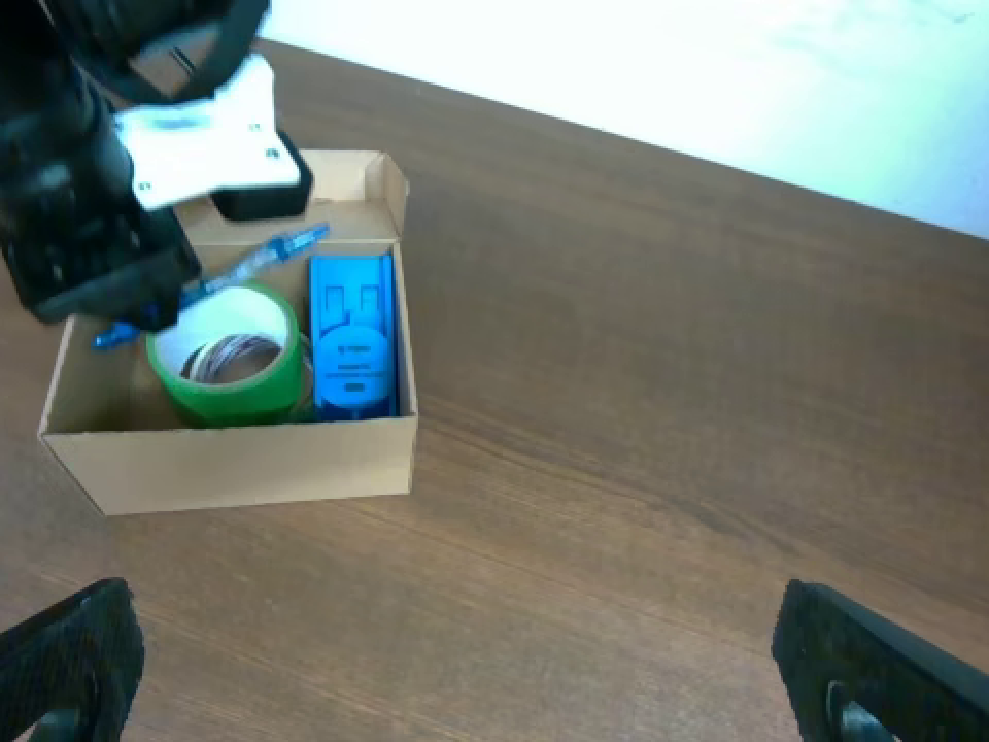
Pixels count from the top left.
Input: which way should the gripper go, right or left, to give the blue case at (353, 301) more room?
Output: right
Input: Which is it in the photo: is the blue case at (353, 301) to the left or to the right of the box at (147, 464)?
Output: right
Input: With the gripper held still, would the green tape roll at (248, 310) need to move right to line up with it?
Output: yes
